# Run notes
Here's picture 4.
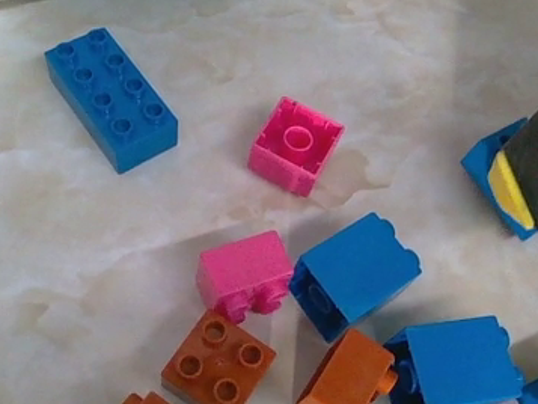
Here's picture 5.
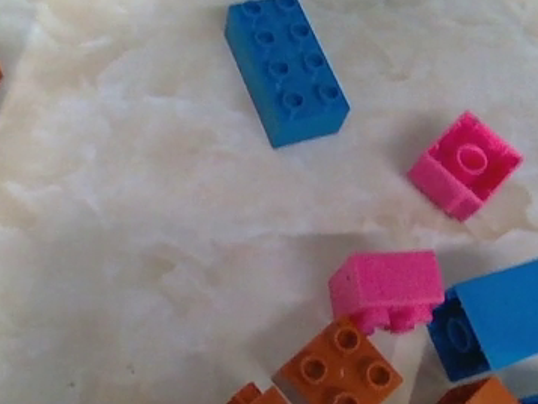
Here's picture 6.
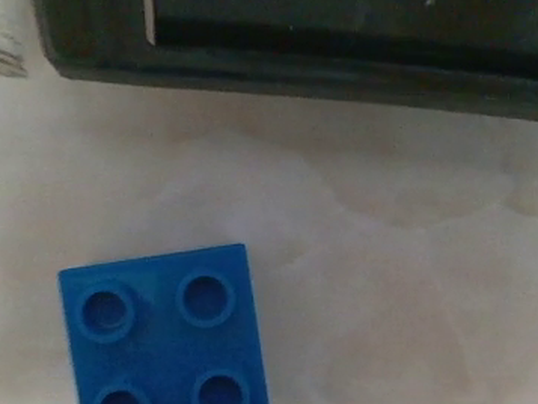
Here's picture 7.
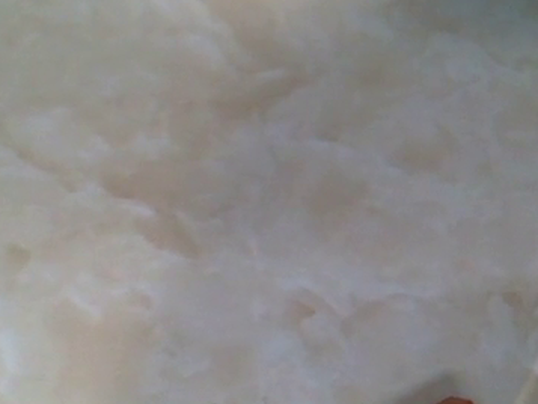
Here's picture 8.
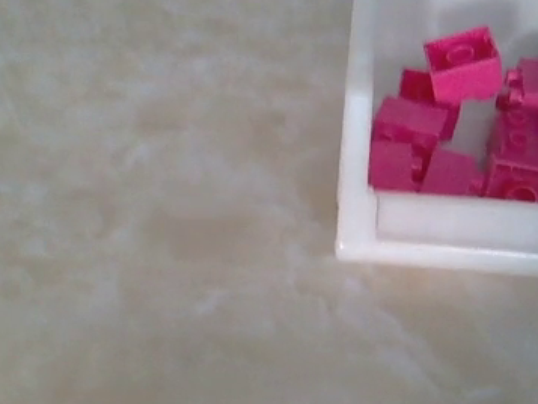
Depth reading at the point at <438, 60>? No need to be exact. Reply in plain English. The point at <438, 60> sits about 30 centimetres away.
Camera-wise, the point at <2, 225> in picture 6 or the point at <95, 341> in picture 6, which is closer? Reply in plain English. The point at <95, 341> in picture 6 is nearer the lens.
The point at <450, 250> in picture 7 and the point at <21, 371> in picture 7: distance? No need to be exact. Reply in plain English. Looks like 19 centimetres.
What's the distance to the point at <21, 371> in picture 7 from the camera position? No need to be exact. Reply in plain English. It's roughly 23 centimetres from the lens.
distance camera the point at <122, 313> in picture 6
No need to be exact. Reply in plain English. 10 centimetres from the camera.
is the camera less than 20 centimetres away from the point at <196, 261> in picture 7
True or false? false
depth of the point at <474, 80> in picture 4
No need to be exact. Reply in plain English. Approximately 33 centimetres.
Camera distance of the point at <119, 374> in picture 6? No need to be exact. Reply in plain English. About 9 centimetres from the camera.
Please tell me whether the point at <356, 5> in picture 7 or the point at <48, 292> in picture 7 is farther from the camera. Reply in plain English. That would be the point at <356, 5> in picture 7.
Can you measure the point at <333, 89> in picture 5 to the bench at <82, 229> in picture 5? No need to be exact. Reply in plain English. Straight line: 12 centimetres.
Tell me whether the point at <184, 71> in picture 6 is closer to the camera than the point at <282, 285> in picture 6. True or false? true
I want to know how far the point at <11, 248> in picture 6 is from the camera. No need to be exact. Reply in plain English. The point at <11, 248> in picture 6 sits about 11 centimetres away.
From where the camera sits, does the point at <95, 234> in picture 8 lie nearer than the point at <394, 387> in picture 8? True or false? false
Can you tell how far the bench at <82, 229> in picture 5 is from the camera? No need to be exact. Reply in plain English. Around 23 centimetres.
